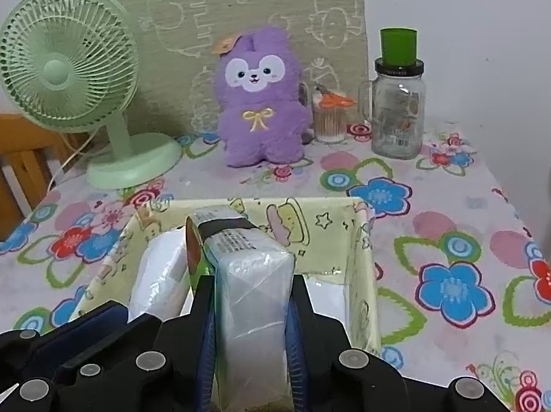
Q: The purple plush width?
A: Close to 12.2 cm.
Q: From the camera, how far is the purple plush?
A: It's 53.6 cm away.
